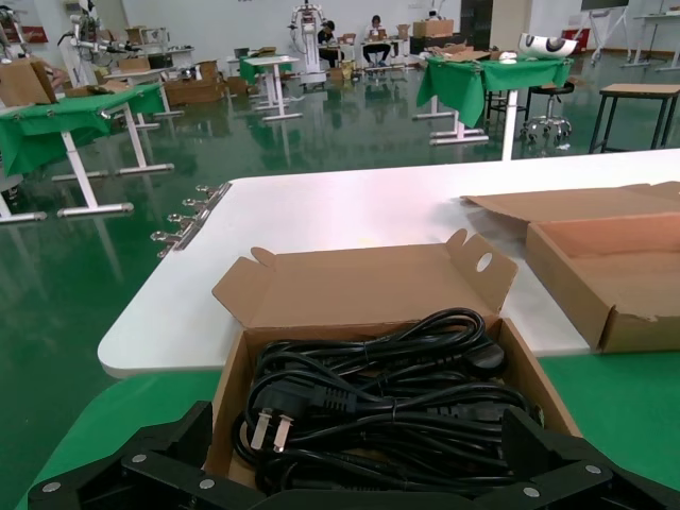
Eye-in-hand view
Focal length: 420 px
3D distance between the spot at (538, 355) and the spot at (62, 213) (meters): 3.31
3D dist the spot at (174, 251) to the spot at (286, 485) (meters): 0.44
distance camera to the spot at (174, 251) (meters): 0.63
the spot at (512, 233) to the spot at (525, 319) straight line (meters): 0.19
estimated depth of the spot at (512, 233) (meters): 0.58
the spot at (62, 213) distance from lens (meters): 2.90
depth of the spot at (538, 355) (meters): 0.38
the spot at (525, 319) camera distance (meters): 0.42
